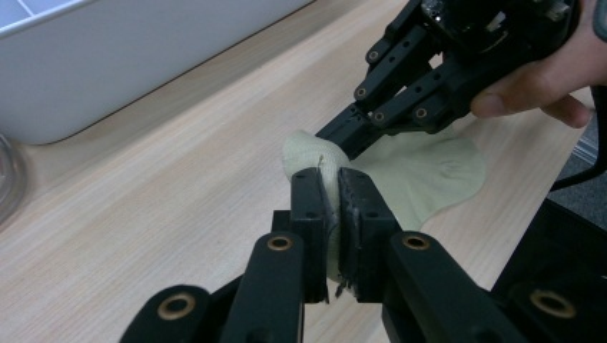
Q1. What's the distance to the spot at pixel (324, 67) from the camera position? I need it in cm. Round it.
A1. Approximately 25 centimetres.

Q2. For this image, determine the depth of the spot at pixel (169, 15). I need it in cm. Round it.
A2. Roughly 19 centimetres from the viewpoint.

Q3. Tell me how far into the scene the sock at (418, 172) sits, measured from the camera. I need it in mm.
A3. That's 209 millimetres.

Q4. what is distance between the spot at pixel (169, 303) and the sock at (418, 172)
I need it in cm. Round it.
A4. Close to 18 centimetres.

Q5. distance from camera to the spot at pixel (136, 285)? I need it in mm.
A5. Approximately 162 millimetres.

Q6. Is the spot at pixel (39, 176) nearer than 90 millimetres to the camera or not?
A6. No

